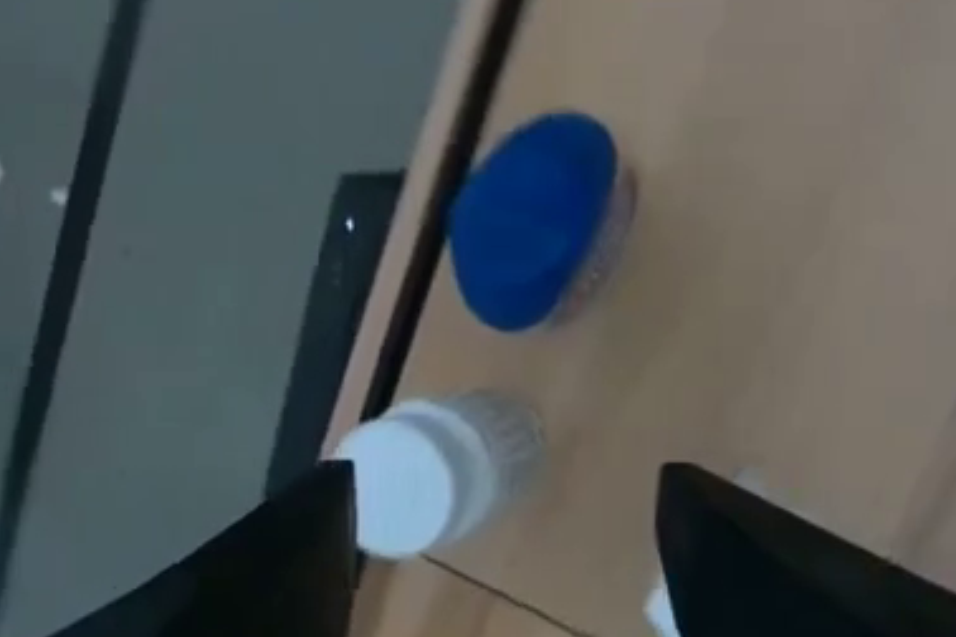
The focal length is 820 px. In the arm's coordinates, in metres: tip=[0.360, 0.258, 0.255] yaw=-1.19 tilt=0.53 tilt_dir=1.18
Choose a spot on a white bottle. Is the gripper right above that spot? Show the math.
White bottle: at (421, 476)
Spot straight below the gripper: (697, 420)
Gap right in the picture ~ -0.071 m
Gap up in the picture ~ -0.013 m
Picture right, in the arm's axes = (cos(yaw), sin(yaw)) = (cos(-1.19), sin(-1.19)) = (0.372, -0.928)
Picture up, in the arm's axes = (-sin(yaw), cos(yaw)) = (0.928, 0.372)
Move = gap right * picture right + gap up * picture up = -0.071 * (0.372, -0.928) + (-0.013) * (0.928, 0.372) = (-0.038, 0.061) m
New position = tip + move = (0.360, 0.258) + (-0.038, 0.061) = (0.322, 0.319) m
Distance to move = sqrt((-0.038)**2 + 0.061**2) = 0.072 m
Lined up (within 0.02 m)? 0.072 >= 0.02, so no
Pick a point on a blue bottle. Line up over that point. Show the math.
Blue bottle: at (534, 216)
Spot straight below the gripper: (697, 420)
Gap right in the picture ~ -0.034 m
Gap up in the picture ~ 0.062 m
Picture right, in the arm's axes = (cos(yaw), sin(yaw)) = (cos(-1.19), sin(-1.19)) = (0.372, -0.928)
Picture up, in the arm's axes = (-sin(yaw), cos(yaw)) = (0.928, 0.372)
Move = gap right * picture right + gap up * picture up = -0.034 * (0.372, -0.928) + 0.062 * (0.928, 0.372) = (0.045, 0.055) m
New position = tip + move = (0.360, 0.258) + (0.045, 0.055) = (0.405, 0.313) m
Distance to move = sqrt(0.045**2 + 0.055**2) = 0.071 m
Lined up to begin with (within 0.02 m)? 0.071 >= 0.02, so no
